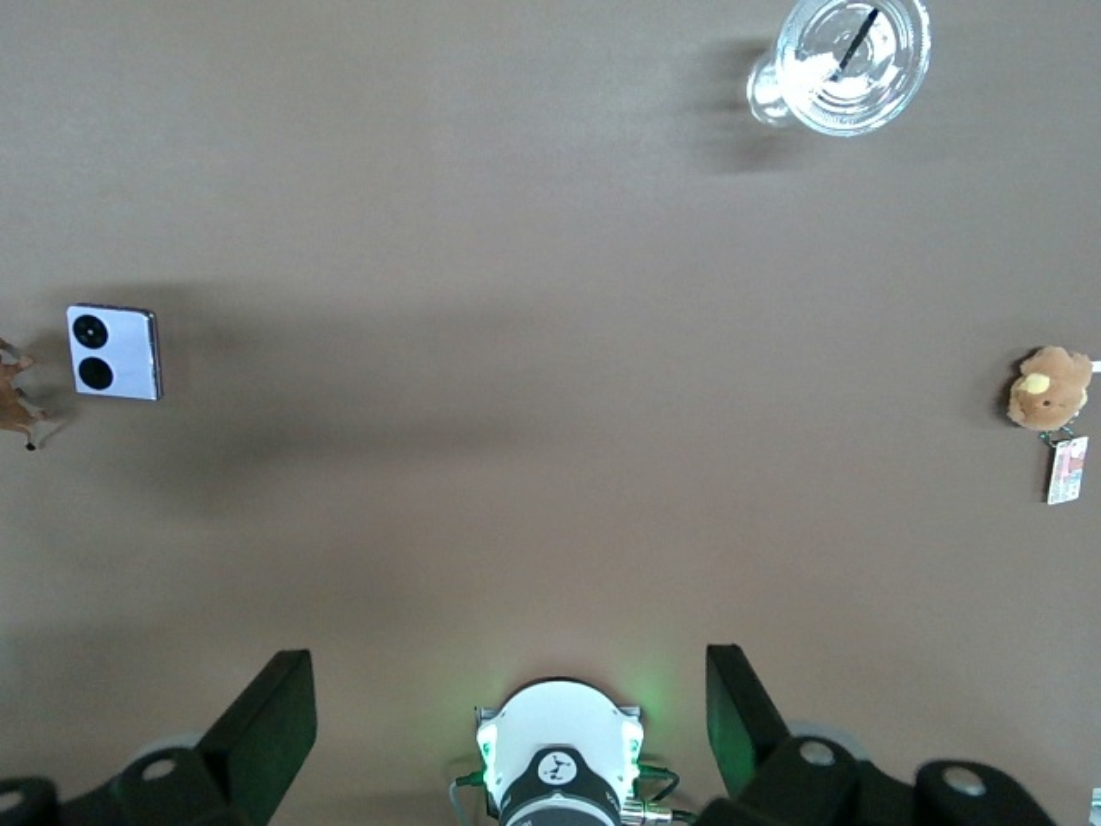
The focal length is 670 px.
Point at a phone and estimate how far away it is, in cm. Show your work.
Position in the image: (112, 339)
Edge pixels: (111, 306), (118, 397)
Size in the image = √((118 - 111)² + (397 - 306)²) = 91 px
Actual size ≈ 8.7 cm
Distance = focal length · actual size / size in the image = 670 · 8.7 / 91 = 64.1 cm
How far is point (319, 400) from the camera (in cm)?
64.6
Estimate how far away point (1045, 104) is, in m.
0.552
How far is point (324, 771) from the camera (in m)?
0.796
